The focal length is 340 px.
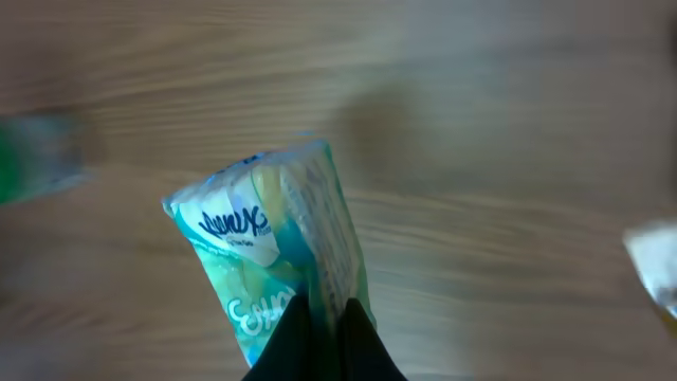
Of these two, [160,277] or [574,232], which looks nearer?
[574,232]

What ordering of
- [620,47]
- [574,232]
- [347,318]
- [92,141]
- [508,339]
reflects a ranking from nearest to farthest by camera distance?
1. [347,318]
2. [620,47]
3. [574,232]
4. [508,339]
5. [92,141]

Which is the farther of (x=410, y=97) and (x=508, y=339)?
(x=508, y=339)

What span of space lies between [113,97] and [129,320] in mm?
230

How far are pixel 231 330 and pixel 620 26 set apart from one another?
408 mm

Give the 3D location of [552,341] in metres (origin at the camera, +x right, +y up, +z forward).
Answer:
(0.186, -0.130, 0.290)

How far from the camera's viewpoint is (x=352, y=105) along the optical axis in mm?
273

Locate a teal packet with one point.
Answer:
(277, 249)

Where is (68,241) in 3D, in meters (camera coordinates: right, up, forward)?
(-0.277, -0.055, 0.352)

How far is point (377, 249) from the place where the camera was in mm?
297

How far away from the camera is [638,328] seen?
10.86 inches

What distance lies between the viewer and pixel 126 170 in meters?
0.321

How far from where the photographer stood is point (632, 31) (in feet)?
0.758

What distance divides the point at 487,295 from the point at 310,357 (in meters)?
0.258

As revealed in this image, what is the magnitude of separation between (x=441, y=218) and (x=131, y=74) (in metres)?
0.294

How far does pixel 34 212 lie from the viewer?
0.350 meters

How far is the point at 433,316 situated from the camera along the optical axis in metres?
0.304

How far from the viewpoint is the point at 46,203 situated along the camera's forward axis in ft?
1.134
